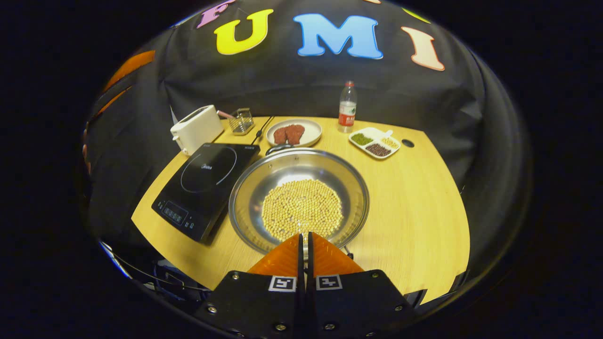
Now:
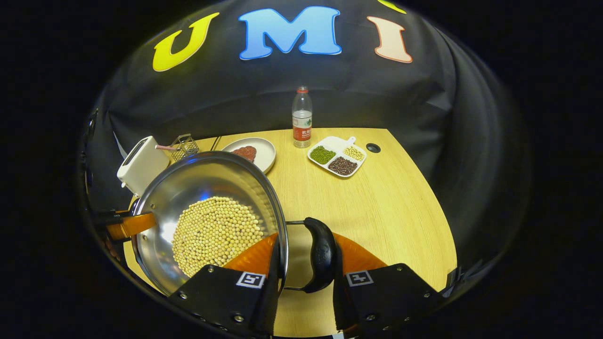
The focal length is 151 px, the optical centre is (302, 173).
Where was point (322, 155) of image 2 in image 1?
[361, 139]
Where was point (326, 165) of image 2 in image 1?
[363, 147]
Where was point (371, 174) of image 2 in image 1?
[402, 161]
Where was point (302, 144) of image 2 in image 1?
[345, 130]
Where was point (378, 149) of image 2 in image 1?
[412, 145]
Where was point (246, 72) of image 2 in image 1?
[302, 66]
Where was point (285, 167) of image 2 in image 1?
[327, 144]
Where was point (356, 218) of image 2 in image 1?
[383, 192]
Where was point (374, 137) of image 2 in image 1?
[410, 135]
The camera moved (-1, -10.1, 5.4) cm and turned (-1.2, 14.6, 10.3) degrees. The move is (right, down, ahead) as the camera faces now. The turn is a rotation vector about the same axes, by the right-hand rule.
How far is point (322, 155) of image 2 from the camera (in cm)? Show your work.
Match in image 1: (361, 139)
Lens distortion: too large to triangulate
Depth ~ 46.7 cm
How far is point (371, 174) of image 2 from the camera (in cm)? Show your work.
Match in image 1: (402, 161)
Lens distortion: too large to triangulate
Depth ~ 41.5 cm
